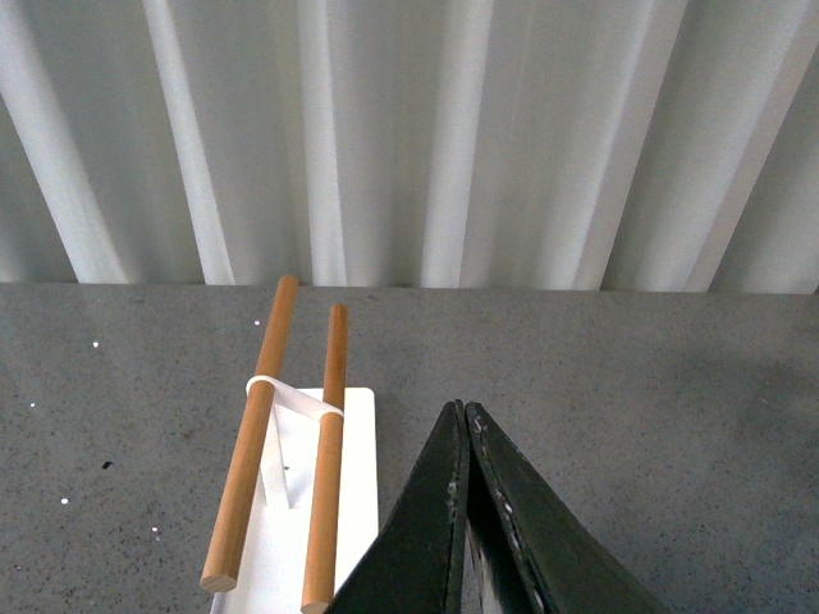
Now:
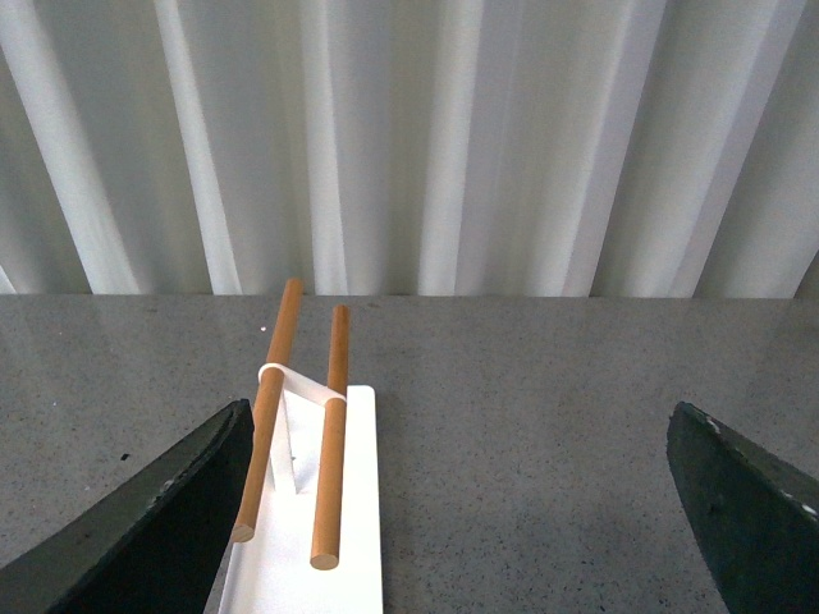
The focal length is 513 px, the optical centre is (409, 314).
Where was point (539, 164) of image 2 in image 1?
[551, 150]
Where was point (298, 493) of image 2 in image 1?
[292, 507]
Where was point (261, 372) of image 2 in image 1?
[250, 385]
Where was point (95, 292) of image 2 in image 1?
[80, 280]
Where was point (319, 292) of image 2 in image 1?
[316, 282]
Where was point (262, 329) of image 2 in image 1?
[256, 323]
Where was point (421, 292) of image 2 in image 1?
[424, 283]
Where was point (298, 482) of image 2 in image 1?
[292, 496]
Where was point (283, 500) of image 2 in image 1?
[276, 516]
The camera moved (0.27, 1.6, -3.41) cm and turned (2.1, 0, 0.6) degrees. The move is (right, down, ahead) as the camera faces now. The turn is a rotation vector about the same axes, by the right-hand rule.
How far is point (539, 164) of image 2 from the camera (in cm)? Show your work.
In image 1: (551, 150)
Lens distortion: small
Without the rotation = (551, 150) rotated by (-2.1, 0, -0.6) degrees = (548, 169)
Disparity in x = 548 - 539 = 9 px, too small to triangulate
Depth by eye ≈ 63.1 cm
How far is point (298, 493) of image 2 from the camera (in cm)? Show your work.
In image 1: (292, 507)
Lens distortion: small
Without the rotation = (292, 507) rotated by (-2.1, 0, -0.6) degrees = (292, 530)
Disparity in y = 530 - 493 = 37 px
Pixels from centre = 530 - 314 = 216 px
Depth = (focal length · move down - pixels from centre · move ahead) / disparity = (513 · 1.6 - 216 · (-3.41)) / 37 = (820.8 - (-736.56)) / 37 = 1557.36 / 37 = 42.1 cm
